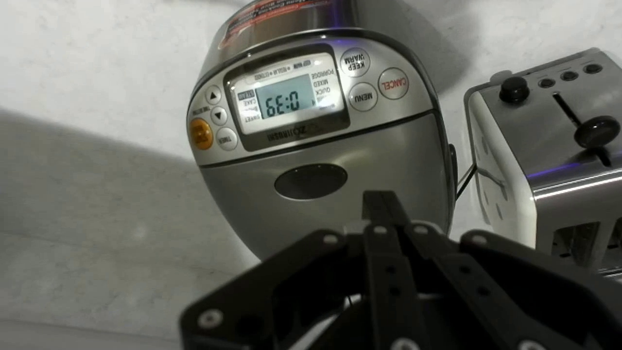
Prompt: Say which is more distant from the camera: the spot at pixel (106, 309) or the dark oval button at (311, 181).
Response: The spot at pixel (106, 309) lies farther out.

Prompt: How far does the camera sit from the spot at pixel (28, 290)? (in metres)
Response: About 0.659 m.

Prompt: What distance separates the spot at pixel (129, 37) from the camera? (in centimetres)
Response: 40.0 cm.

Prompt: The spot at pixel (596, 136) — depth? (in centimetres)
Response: That's 30.7 cm.

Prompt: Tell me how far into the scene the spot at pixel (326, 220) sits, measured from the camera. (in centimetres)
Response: That's 30.4 cm.

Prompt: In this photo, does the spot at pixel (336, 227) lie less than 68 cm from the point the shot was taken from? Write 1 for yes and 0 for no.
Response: 1

